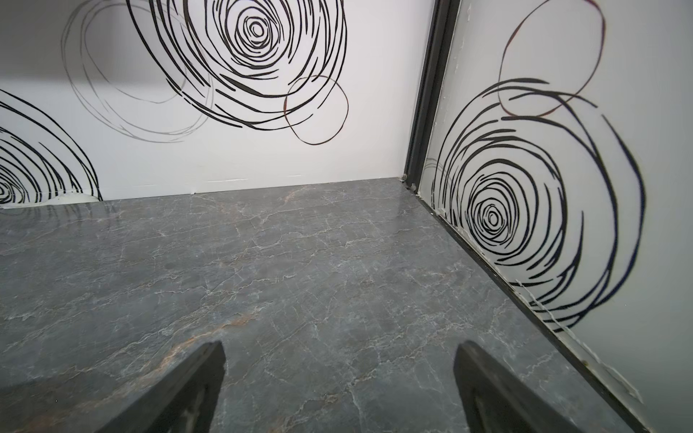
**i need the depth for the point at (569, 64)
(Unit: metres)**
Around 0.25m.

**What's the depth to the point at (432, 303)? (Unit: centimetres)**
Around 26cm.

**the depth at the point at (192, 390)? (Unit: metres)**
Around 0.08m.

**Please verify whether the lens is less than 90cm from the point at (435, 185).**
Yes.

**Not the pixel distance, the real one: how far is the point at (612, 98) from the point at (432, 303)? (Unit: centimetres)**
Around 24cm.

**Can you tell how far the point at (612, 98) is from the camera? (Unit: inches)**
Around 9in.

